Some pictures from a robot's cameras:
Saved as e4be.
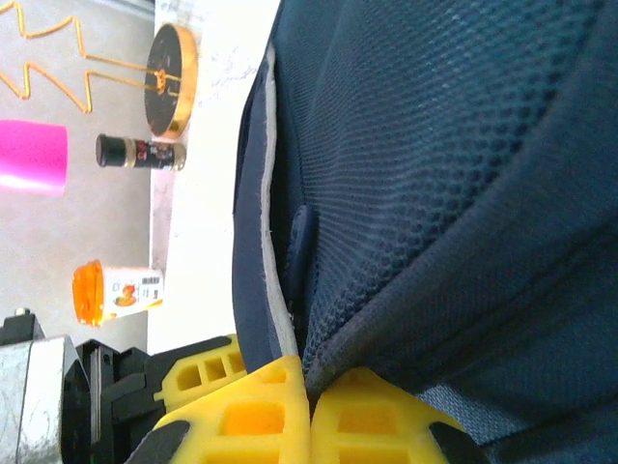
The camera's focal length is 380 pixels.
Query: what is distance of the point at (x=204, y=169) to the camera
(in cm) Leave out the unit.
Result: 48
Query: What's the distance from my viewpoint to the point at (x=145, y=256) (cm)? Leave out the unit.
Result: 72
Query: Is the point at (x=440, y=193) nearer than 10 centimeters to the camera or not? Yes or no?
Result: Yes
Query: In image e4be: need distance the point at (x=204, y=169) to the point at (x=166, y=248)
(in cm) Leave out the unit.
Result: 17
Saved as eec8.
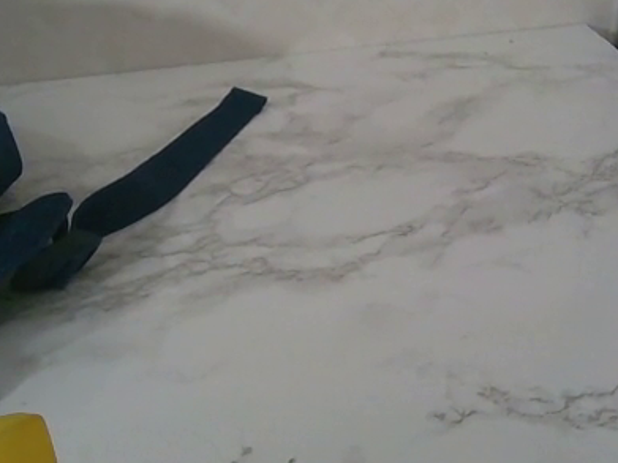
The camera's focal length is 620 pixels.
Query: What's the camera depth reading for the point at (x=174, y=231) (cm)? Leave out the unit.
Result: 31
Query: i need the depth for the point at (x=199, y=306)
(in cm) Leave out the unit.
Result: 27
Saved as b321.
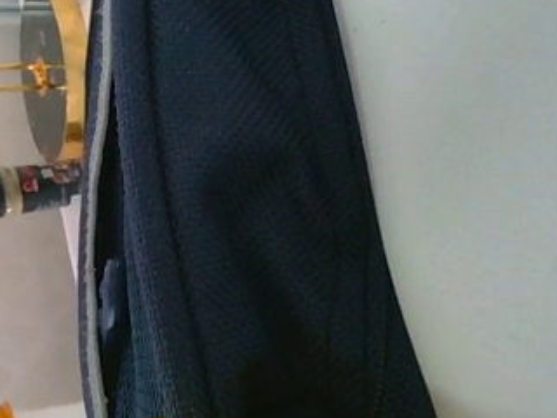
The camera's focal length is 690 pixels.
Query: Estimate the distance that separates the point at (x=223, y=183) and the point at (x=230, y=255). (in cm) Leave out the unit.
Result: 1
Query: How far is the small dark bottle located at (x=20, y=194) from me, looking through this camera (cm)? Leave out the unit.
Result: 49
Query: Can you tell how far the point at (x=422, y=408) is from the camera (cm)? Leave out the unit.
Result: 9
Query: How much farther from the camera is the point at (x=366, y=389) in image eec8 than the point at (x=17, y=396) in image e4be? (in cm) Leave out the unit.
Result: 12
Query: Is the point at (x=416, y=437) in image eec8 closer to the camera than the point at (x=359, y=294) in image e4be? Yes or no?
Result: No
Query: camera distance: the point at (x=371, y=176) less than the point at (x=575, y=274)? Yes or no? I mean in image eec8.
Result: No
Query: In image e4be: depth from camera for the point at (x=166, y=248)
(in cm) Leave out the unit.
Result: 59
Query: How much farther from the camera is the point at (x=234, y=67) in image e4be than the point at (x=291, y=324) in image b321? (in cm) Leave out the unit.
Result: 33
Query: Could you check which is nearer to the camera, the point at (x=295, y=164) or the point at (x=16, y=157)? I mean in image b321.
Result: point at (x=295, y=164)
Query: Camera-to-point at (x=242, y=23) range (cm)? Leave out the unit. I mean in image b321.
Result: 10
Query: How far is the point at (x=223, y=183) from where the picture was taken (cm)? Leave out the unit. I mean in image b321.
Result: 9
